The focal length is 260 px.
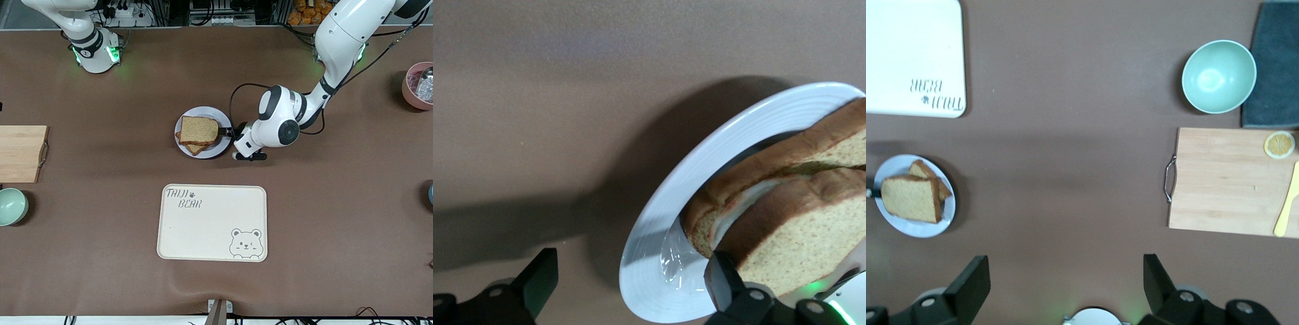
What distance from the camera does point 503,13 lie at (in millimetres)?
97

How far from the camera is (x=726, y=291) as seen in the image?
0.118 metres

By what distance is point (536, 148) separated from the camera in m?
0.129

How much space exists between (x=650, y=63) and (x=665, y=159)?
60mm

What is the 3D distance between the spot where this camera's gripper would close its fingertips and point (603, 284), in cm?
6.6

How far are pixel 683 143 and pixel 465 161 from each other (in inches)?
4.59

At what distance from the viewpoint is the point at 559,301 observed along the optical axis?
20.0cm

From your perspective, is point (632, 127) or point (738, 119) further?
point (632, 127)

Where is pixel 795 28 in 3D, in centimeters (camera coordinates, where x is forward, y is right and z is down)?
(15.5, 8.6, -8.2)

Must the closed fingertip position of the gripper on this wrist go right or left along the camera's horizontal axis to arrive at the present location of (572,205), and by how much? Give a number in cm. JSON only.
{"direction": "left", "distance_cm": 3.7}

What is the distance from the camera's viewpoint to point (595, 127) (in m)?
0.137

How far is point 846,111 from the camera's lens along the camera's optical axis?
0.150 metres

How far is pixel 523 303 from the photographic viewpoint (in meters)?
0.113

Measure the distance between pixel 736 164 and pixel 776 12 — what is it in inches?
3.49

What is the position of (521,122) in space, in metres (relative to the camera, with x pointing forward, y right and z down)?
(0.120, -0.060, -0.020)

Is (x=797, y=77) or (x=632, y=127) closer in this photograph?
(x=632, y=127)

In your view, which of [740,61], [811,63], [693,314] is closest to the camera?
[740,61]

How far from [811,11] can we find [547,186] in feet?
0.603

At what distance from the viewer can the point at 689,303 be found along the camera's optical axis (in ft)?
0.726

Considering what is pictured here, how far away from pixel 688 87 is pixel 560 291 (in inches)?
6.72

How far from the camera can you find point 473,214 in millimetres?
134

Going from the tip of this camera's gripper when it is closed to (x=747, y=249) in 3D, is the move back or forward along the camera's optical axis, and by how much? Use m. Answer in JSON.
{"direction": "back", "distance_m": 0.021}

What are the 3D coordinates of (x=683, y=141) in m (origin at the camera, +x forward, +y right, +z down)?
(0.166, 0.020, -0.015)

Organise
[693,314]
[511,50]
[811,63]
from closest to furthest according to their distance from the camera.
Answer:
[511,50]
[811,63]
[693,314]

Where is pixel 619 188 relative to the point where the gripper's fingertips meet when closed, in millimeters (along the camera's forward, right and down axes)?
(1, -10, -48)

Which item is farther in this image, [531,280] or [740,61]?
[740,61]

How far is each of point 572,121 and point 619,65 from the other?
35mm
